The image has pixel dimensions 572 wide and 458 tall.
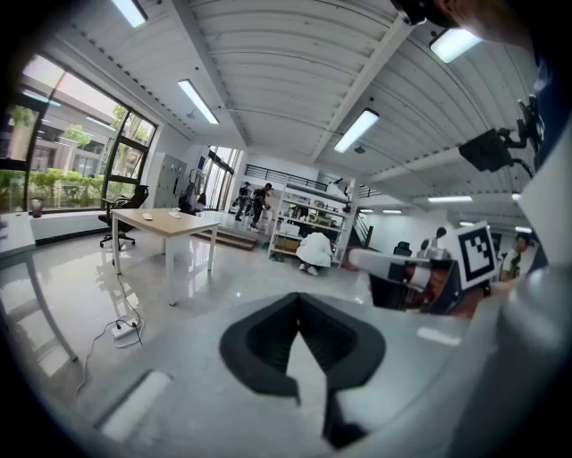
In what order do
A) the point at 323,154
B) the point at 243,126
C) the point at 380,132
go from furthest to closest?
the point at 323,154, the point at 243,126, the point at 380,132

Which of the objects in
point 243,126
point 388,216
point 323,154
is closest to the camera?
point 243,126

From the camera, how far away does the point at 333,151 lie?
2901 mm

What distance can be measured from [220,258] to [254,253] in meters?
0.873

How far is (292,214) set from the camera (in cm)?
333.1

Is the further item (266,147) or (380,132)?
(266,147)

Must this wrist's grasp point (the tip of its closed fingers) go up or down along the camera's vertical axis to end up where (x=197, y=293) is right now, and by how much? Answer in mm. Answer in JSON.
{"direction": "down", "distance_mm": 706}

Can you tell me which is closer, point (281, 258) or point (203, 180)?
point (281, 258)

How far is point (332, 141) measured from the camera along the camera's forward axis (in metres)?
2.498

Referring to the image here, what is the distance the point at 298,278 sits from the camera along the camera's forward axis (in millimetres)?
2316

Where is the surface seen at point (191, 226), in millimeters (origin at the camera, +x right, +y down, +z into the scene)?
(-990, 7, 1158)

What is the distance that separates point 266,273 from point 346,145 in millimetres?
2579

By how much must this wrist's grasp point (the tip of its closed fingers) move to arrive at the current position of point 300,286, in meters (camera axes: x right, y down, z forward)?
(0.142, 0.924, 1.943)

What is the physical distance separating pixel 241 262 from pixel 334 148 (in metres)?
2.740

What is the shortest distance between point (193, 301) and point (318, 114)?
3.073 metres

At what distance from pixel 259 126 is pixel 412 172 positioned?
347.4cm

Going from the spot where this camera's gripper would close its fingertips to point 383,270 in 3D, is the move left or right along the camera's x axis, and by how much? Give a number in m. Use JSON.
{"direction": "right", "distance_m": 0.096}

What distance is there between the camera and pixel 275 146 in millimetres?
3387

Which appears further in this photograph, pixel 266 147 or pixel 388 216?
pixel 388 216

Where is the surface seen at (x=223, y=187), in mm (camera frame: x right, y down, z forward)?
(-2997, -1720, 5478)

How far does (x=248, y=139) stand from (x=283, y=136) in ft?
3.661

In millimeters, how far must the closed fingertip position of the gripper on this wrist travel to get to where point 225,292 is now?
1711

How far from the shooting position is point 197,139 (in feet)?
10.391

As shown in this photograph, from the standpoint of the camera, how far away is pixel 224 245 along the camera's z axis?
9.740ft

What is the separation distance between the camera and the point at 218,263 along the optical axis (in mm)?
2070

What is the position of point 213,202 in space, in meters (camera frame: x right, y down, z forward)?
(-3.465, -1.042, 5.418)

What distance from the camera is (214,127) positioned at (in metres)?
2.681
